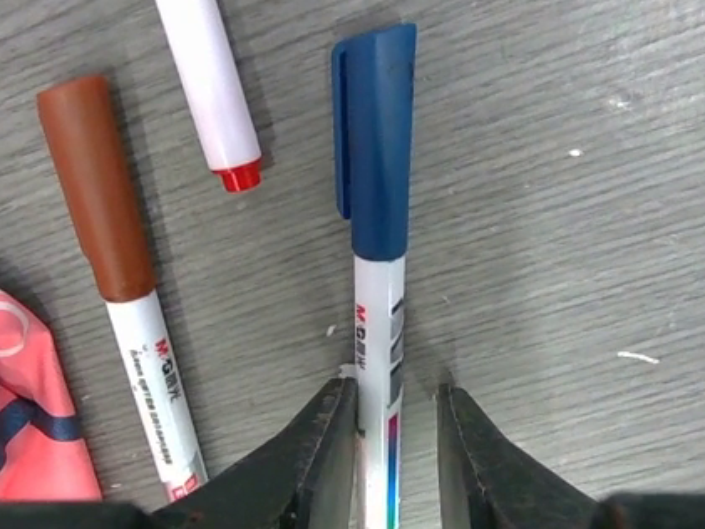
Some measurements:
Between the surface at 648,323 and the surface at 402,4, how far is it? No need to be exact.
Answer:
84 mm.
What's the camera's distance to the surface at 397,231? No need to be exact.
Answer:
124 mm.
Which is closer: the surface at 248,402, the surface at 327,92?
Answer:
The surface at 327,92.
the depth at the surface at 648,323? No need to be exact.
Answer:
140 mm.
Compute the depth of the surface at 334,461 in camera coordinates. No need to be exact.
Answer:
107 mm.
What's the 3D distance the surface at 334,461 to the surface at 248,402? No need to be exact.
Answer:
53 mm.
